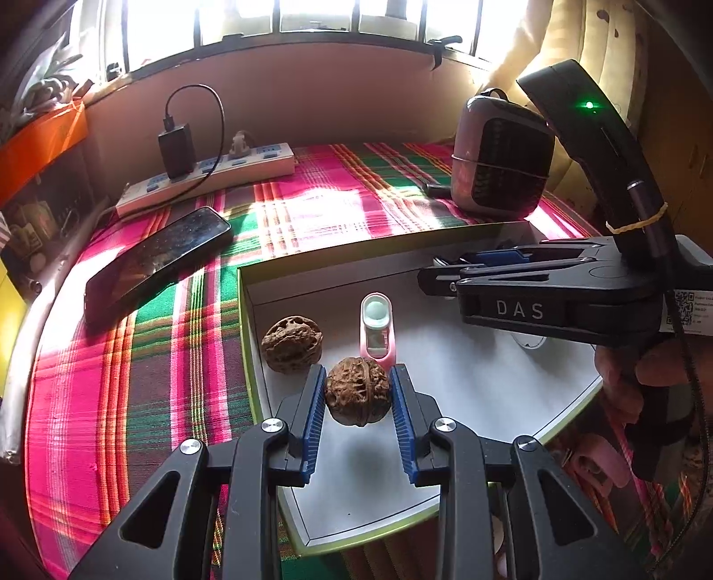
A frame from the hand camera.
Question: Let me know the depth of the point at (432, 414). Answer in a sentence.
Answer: The estimated depth of the point at (432, 414) from the camera is 8.5 centimetres.

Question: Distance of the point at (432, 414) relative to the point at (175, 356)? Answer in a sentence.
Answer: Taking depth into account, the point at (175, 356) and the point at (432, 414) are 15.5 centimetres apart.

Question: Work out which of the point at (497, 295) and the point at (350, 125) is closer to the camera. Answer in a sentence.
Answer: In the comparison between the point at (497, 295) and the point at (350, 125), the closer to the camera is the point at (497, 295).

